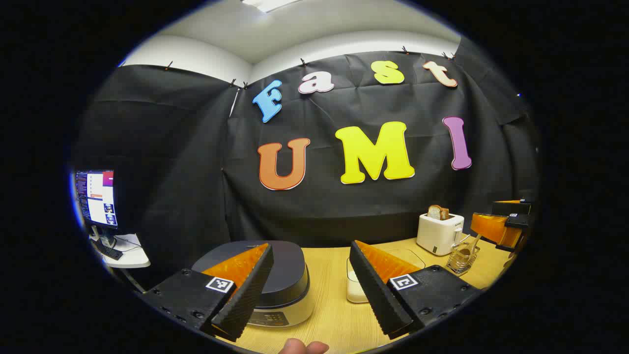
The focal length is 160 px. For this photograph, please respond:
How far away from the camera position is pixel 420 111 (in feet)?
1.769

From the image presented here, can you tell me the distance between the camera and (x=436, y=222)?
0.415m

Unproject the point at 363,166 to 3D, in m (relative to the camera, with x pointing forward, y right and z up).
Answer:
(0.640, 0.216, 0.060)

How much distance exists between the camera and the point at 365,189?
63.7 centimetres

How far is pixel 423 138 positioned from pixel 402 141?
0.110 m

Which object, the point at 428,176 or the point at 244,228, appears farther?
the point at 244,228

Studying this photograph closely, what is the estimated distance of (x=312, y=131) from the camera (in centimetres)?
74.6

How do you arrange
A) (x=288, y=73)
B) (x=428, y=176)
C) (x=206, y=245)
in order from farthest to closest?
1. (x=288, y=73)
2. (x=206, y=245)
3. (x=428, y=176)

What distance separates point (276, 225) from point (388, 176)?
1.950 ft

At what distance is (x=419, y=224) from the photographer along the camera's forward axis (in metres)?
0.530

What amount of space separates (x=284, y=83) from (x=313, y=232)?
103.2cm

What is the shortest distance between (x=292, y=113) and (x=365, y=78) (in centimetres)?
47.0

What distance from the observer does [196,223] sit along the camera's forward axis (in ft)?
2.181

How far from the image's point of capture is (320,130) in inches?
28.61

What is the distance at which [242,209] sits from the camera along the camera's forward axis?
2.692 feet

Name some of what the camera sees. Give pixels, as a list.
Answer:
- wooden table [334,314]
- rice cooker [277,280]

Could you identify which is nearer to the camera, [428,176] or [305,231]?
[428,176]

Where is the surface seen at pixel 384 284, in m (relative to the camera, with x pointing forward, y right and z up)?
(0.066, 0.043, -0.073)
